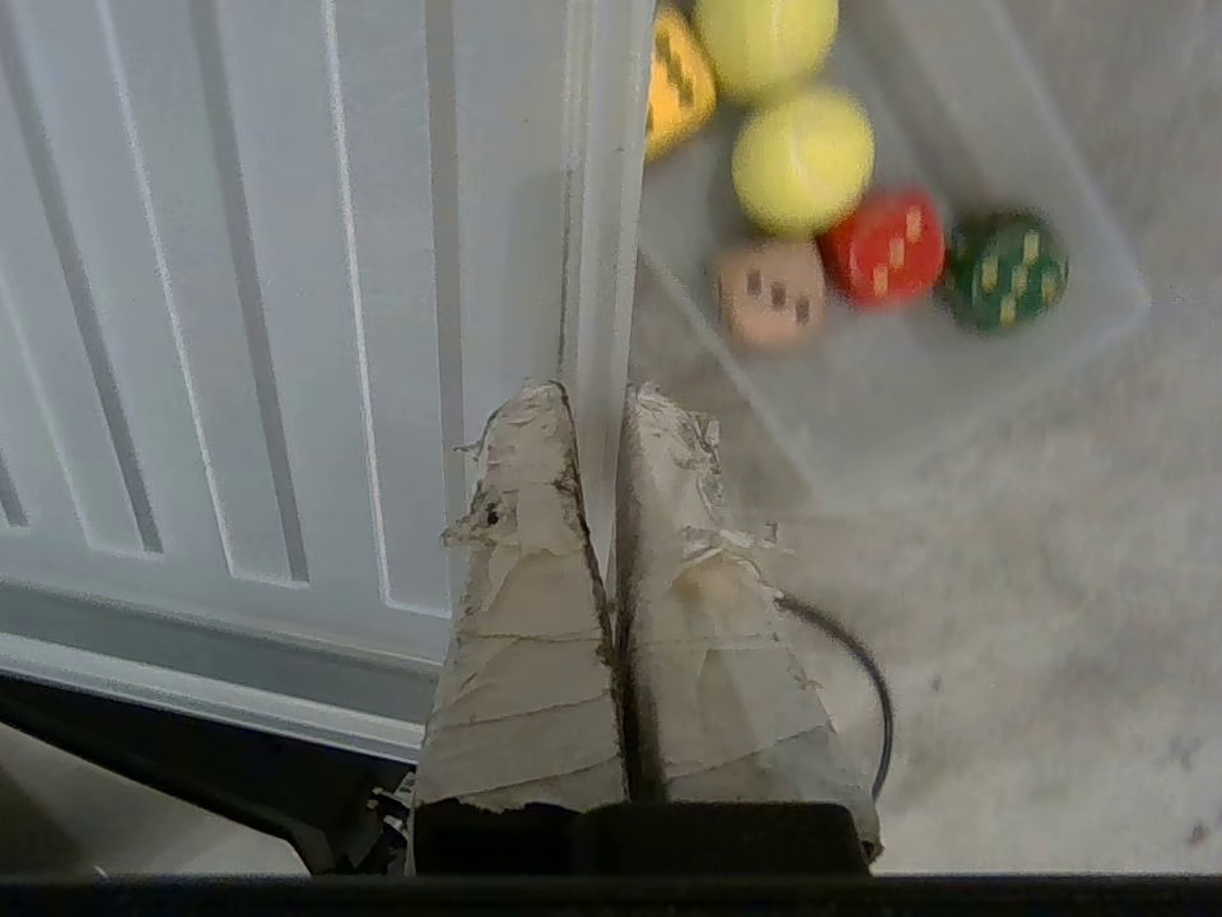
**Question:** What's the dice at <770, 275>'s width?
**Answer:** Approx. 0.051 m.

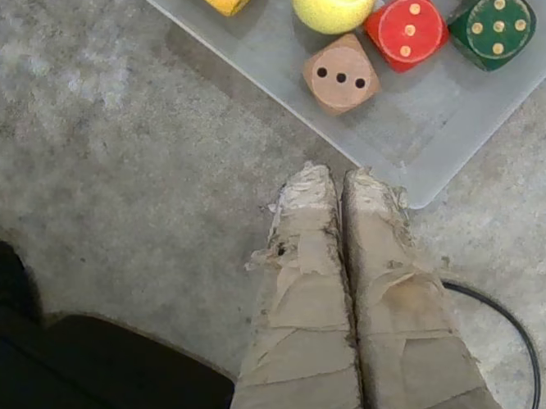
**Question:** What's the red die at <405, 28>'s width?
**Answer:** Approx. 0.049 m.

